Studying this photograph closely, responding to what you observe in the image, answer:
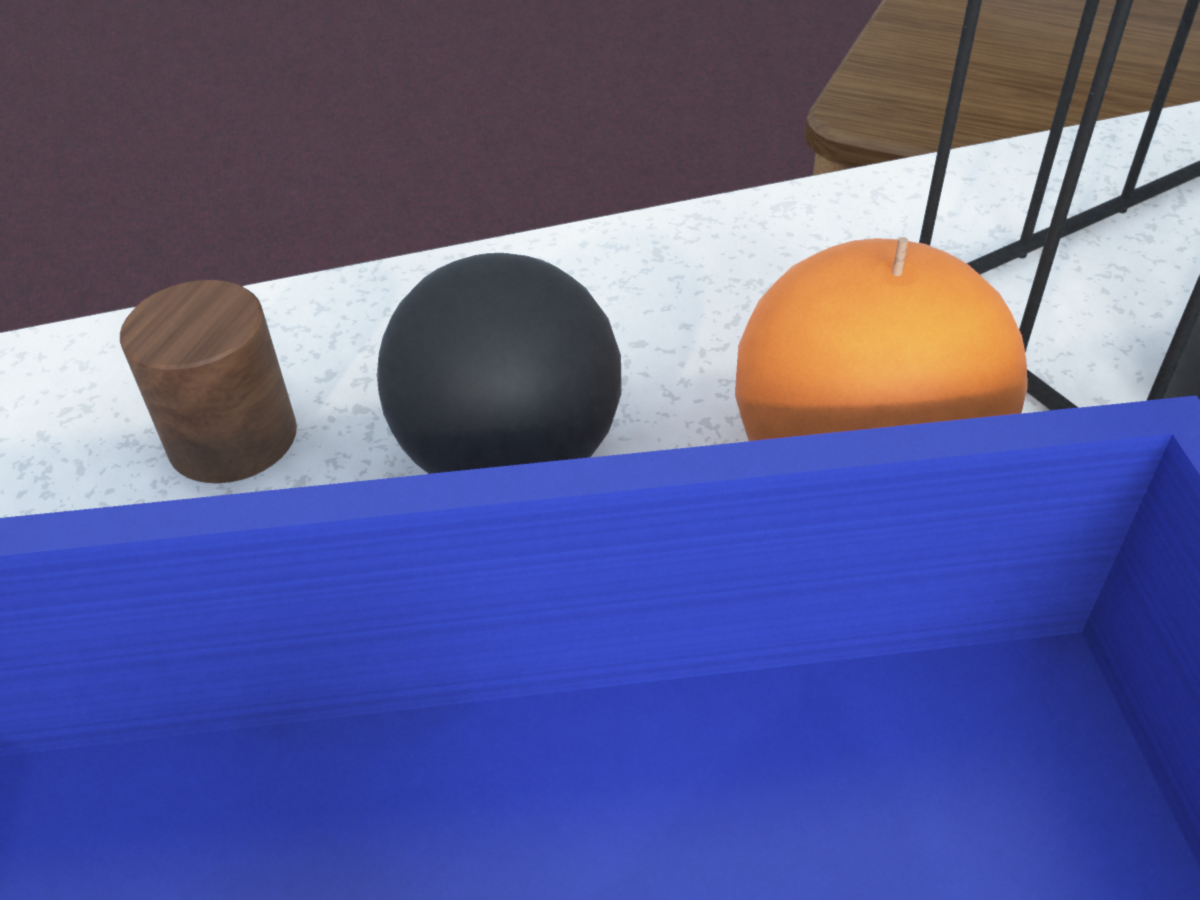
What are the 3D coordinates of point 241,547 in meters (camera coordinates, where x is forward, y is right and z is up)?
(0.238, -0.074, -0.020)

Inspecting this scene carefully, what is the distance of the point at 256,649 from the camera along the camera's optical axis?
0.263 m

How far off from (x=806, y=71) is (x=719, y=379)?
5.810ft

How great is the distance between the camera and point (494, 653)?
0.900 feet

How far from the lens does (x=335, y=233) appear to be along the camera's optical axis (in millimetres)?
1692

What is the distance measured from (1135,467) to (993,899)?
3.90 inches

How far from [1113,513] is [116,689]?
9.19 inches

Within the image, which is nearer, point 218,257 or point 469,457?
point 469,457

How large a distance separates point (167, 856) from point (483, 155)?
167.1 cm

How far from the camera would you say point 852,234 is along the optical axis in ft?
1.407

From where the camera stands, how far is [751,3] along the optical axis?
219.1 cm

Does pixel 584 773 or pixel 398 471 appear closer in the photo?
pixel 584 773

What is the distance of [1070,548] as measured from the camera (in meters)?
0.271

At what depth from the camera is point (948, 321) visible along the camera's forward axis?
11.21 inches

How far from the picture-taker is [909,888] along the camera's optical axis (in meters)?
0.252

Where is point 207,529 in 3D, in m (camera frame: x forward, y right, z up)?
(0.235, -0.080, -0.016)

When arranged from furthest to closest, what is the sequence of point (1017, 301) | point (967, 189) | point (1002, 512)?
point (967, 189) → point (1017, 301) → point (1002, 512)

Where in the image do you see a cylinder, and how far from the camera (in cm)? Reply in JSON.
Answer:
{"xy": [210, 380], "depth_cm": 32.0}
